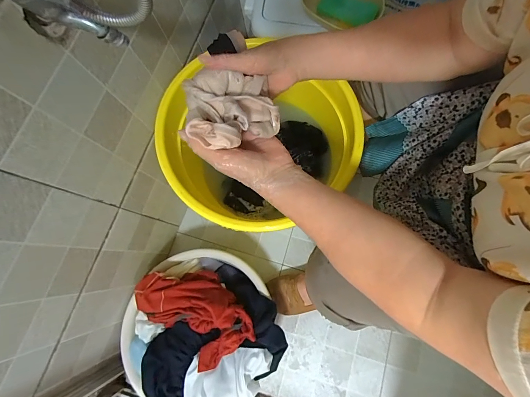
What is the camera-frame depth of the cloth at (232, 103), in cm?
33.7
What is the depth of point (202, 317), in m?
0.55
